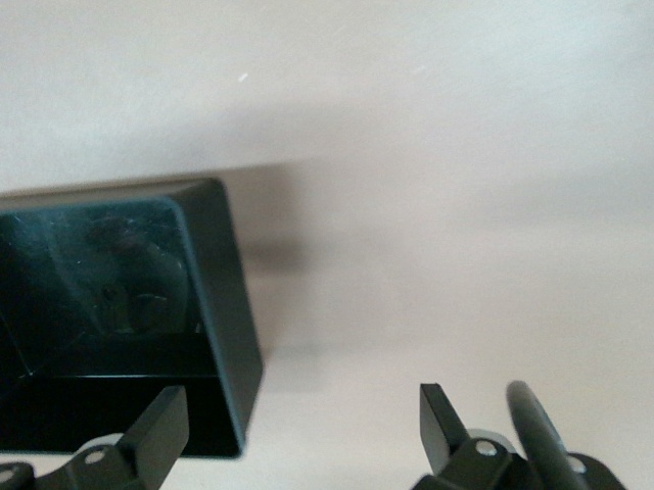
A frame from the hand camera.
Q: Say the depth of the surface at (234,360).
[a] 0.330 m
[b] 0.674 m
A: [a] 0.330 m
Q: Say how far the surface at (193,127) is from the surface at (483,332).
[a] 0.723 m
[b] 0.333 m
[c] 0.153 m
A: [b] 0.333 m
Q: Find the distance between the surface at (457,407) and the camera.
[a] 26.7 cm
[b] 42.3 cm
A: [b] 42.3 cm
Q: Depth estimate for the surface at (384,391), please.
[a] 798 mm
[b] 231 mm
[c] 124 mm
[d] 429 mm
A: [d] 429 mm
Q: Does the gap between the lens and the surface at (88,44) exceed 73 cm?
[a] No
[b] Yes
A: [a] No
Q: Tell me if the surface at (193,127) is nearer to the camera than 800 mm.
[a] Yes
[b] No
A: [a] Yes
